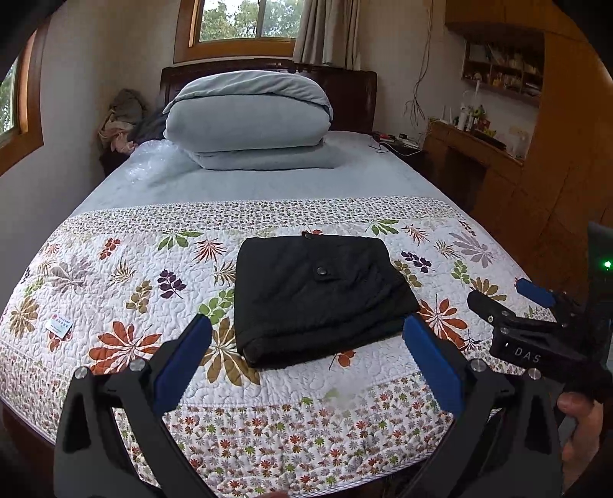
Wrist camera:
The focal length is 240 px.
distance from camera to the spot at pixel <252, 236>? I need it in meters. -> About 0.631 m
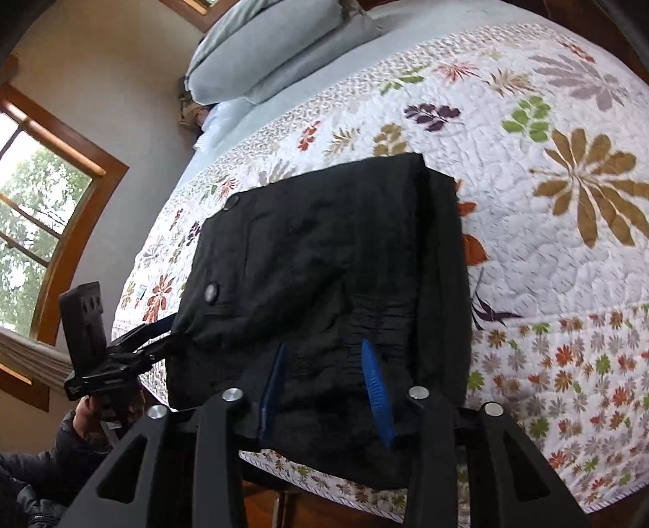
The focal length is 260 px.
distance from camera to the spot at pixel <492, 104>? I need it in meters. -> About 0.226 m
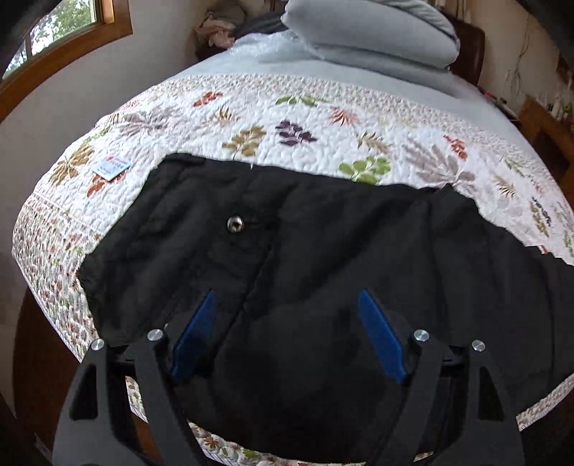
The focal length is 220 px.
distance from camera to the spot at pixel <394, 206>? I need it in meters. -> About 0.183 m
